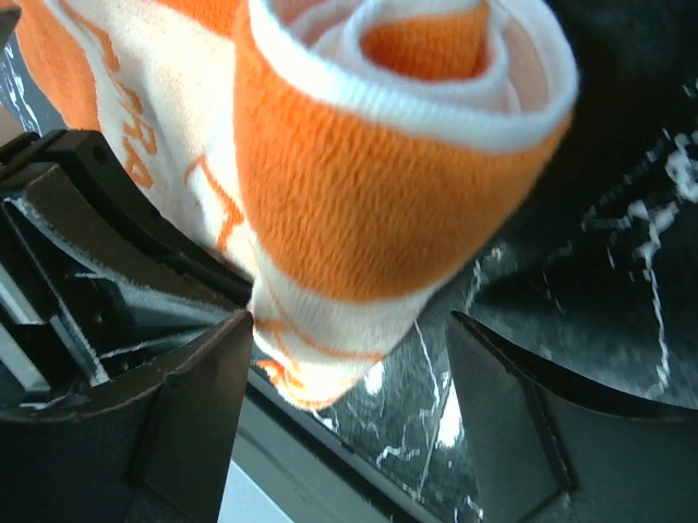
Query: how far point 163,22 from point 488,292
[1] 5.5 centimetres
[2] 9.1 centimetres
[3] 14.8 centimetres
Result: 3
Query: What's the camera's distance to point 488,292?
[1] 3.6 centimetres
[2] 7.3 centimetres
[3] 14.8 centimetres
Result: 3
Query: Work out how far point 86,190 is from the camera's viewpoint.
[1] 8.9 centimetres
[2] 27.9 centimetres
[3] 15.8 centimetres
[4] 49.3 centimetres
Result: 3
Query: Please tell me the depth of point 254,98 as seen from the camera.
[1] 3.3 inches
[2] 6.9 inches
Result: 1
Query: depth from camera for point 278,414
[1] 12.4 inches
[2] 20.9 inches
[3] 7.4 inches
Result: 1
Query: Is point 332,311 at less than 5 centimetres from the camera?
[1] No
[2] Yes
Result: 1
